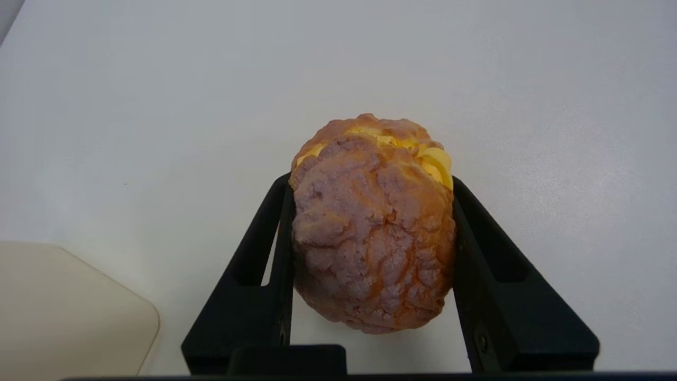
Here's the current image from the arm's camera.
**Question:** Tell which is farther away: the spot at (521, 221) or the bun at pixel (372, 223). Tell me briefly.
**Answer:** I'd go with the spot at (521, 221).

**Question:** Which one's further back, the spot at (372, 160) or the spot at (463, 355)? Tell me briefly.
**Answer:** The spot at (463, 355).

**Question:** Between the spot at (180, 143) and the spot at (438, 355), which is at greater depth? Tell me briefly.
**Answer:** The spot at (180, 143).

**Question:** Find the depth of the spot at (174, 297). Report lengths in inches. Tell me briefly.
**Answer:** It's roughly 6.9 inches from the lens.

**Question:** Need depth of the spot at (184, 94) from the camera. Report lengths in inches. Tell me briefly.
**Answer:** It's about 7.9 inches away.

